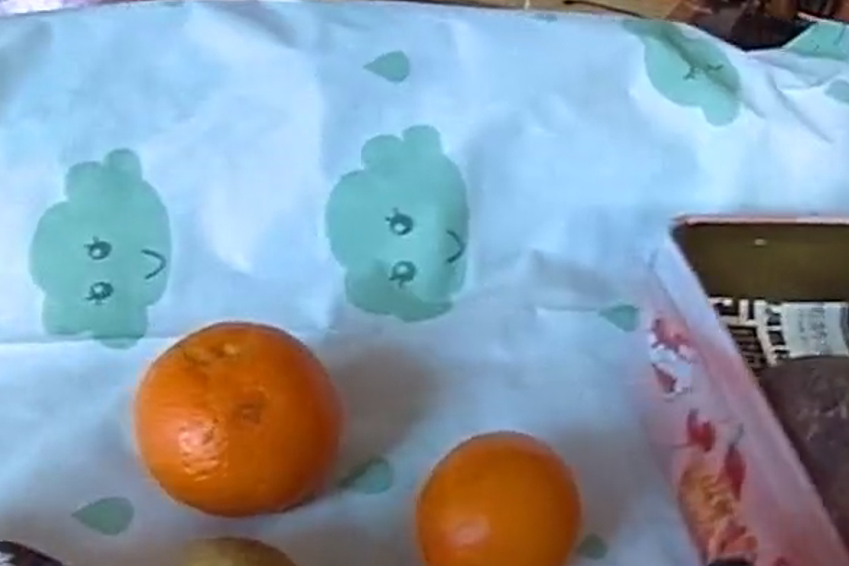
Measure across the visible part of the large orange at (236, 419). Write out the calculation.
Real size ~ 4.6 cm
Edge pixels: (133, 419), (342, 419)
Size in pixels = 342 - 133 = 209 px
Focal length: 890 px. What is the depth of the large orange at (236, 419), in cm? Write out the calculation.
Distance from the camera = focal length * real size / size in pixels = 890 * 4.6 / 209 = 19.6 cm
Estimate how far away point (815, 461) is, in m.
0.15
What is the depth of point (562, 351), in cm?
24.6
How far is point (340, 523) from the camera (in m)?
0.20
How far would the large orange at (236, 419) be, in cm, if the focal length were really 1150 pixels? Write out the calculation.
Distance from the camera = focal length * real size / size in pixels = 1150 * 4.6 / 209 = 25.3 cm
